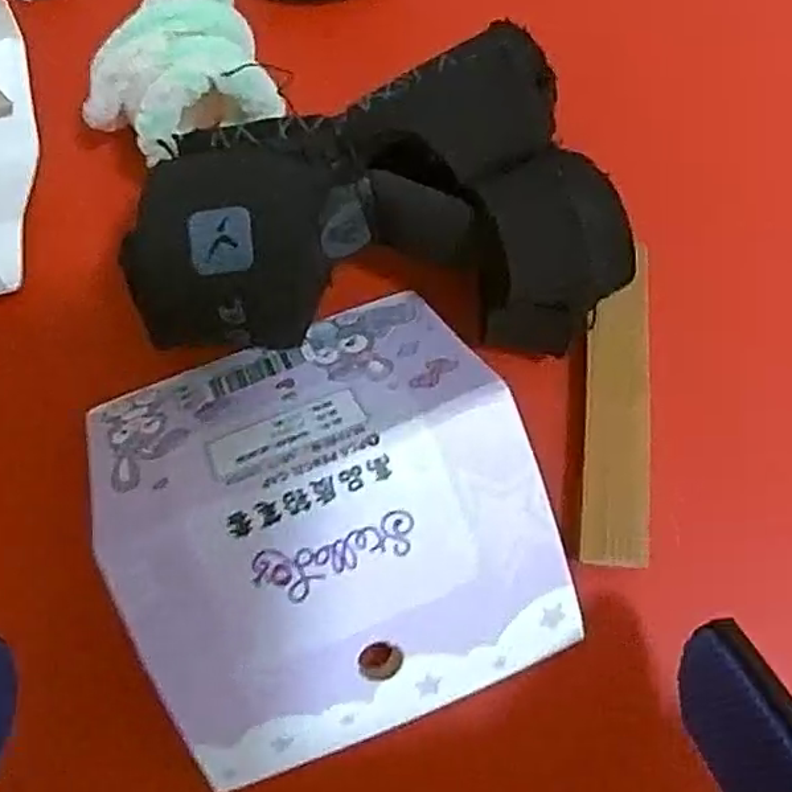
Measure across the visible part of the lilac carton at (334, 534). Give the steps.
Physical size ≈ 6.5 cm
Edge pixels: (119, 617), (538, 457)
Size in the image = √((538 − 119)² + (617 − 457)²) = 449 px
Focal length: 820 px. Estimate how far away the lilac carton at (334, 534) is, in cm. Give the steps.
Depth = focal length × physical size / size in the image = 820 × 6.5 / 449 = 11.9 cm
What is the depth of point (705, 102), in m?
0.163
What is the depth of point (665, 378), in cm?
14.1
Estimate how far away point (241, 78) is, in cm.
14.2
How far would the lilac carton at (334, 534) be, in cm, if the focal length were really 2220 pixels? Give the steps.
Depth = focal length × physical size / size in the image = 2220 × 6.5 / 449 = 32.1 cm
